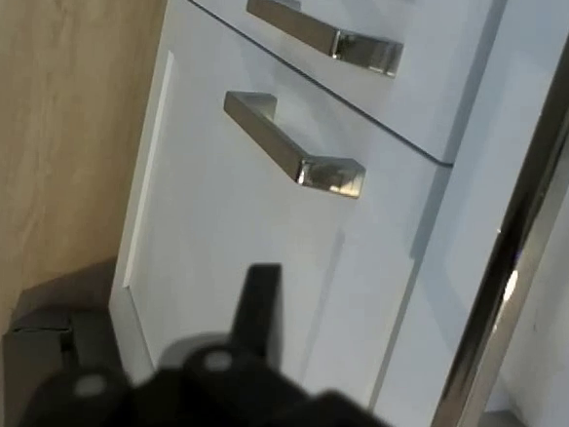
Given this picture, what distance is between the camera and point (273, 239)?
43.8cm

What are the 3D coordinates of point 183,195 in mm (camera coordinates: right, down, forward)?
(-89, -16, 650)

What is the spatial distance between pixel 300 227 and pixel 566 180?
22.5 centimetres

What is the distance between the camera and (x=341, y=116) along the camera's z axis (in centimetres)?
36.4

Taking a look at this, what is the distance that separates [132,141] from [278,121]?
20.95 inches

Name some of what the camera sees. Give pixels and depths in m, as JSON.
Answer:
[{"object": "handle", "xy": [538, 216], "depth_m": 0.190}]

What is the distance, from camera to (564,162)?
0.604 feet

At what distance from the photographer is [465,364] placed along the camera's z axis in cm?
20.7

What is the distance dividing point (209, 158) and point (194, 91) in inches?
3.65

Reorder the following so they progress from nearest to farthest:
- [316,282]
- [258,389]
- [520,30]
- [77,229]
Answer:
[258,389] < [520,30] < [316,282] < [77,229]

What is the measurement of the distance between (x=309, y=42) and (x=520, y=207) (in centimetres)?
17.8

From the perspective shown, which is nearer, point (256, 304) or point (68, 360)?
point (256, 304)

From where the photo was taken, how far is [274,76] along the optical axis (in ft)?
1.50

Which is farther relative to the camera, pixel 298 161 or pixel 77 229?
pixel 77 229

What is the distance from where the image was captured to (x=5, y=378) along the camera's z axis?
0.82m

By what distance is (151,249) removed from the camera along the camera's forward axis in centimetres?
74.4

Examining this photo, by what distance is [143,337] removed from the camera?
0.74m

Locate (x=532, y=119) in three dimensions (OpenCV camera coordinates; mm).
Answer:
(82, -31, 232)
